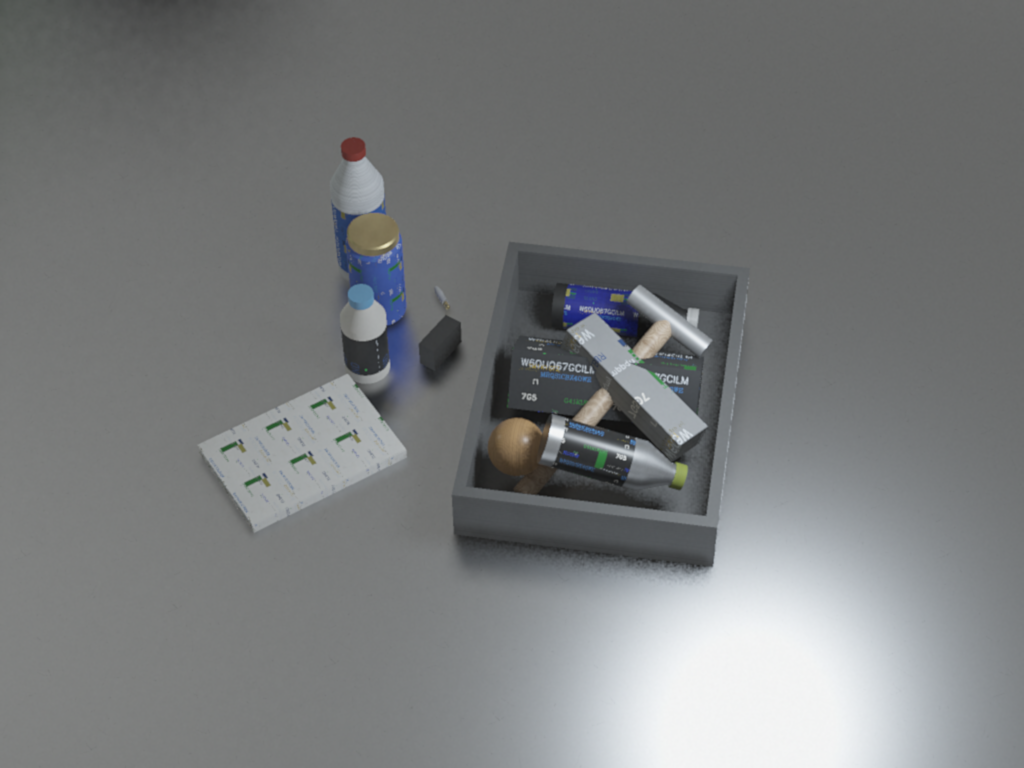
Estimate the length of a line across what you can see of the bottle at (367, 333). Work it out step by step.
Actual size ≈ 5.2 cm
Edge pixels: (342, 336), (386, 331)
Size in the image = √((386 - 342)² + (336 - 331)²) = 44 px
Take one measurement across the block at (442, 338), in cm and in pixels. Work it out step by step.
Actual size ≈ 6.9 cm
Edge pixels: (420, 363), (458, 322)
Size in the image = √((458 - 420)² + (363 - 322)²) = 56 px
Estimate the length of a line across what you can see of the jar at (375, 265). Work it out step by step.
Actual size ≈ 11.0 cm
Edge pixels: (371, 213), (378, 302)
Size in the image = √((378 - 371)² + (302 - 213)²) = 89 px
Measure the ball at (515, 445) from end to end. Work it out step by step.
Actual size ≈ 6.5 cm
Edge pixels: (515, 418), (515, 475)
Size in the image = 475 - 418 = 57 px
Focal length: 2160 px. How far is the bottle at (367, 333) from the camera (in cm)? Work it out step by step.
Distance = focal length × actual size / size in the image = 2160 × 5.2 / 44 = 255.3 cm
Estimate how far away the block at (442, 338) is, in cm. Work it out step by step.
Distance = focal length × actual size / size in the image = 2160 × 6.9 / 56 = 266.1 cm
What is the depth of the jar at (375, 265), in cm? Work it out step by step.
Distance = focal length × actual size / size in the image = 2160 × 11.0 / 89 = 267.0 cm
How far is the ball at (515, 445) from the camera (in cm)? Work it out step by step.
Distance = focal length × actual size / size in the image = 2160 × 6.5 / 57 = 246.3 cm
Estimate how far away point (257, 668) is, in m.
2.372
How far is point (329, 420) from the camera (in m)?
2.579
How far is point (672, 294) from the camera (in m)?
2.689
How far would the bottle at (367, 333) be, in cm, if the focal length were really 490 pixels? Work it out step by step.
Distance = focal length × actual size / size in the image = 490 × 5.2 / 44 = 57.9 cm
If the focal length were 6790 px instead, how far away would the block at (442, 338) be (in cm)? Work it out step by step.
Distance = focal length × actual size / size in the image = 6790 × 6.9 / 56 = 836.6 cm
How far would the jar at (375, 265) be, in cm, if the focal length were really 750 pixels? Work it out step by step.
Distance = focal length × actual size / size in the image = 750 × 11.0 / 89 = 92.7 cm
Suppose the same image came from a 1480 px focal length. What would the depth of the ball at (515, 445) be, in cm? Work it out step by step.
Distance = focal length × actual size / size in the image = 1480 × 6.5 / 57 = 168.8 cm
